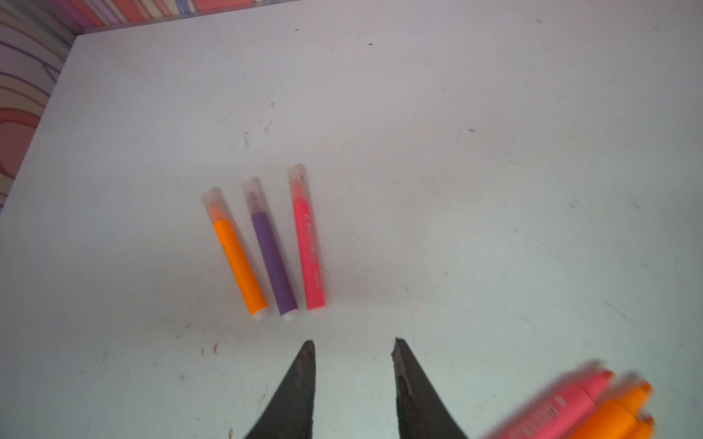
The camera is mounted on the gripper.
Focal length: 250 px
<question>With respect to the gripper's fingertips, which is closer: the orange pen seen at (213, 200) or the purple pen seen at (279, 279)?</question>
<answer>purple pen</answer>
<question>Does the pink pen seen at (306, 231) fall inside a 20 cm radius around the gripper's fingertips? Reply YES or NO.</question>
<answer>YES.</answer>
<question>Is the pen cap seen at (252, 186) to the left of the parallel jaws? Reply YES or NO.</question>
<answer>YES.</answer>
<question>The pen cap seen at (252, 186) stays where it is. Does the purple pen seen at (279, 279) need to move up or down in the image to get there?</question>
<answer>up</answer>
